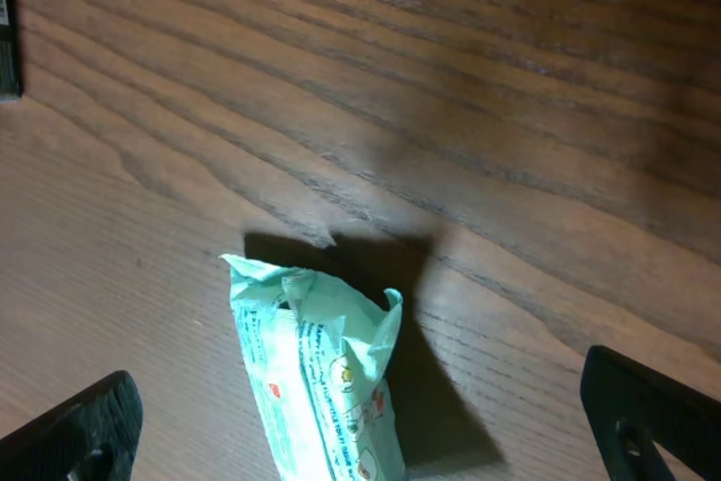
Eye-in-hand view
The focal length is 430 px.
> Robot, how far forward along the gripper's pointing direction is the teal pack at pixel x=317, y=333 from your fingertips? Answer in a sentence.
The fingertips would draw even with the teal pack at pixel x=317, y=333 after a forward move of 1.5 inches.
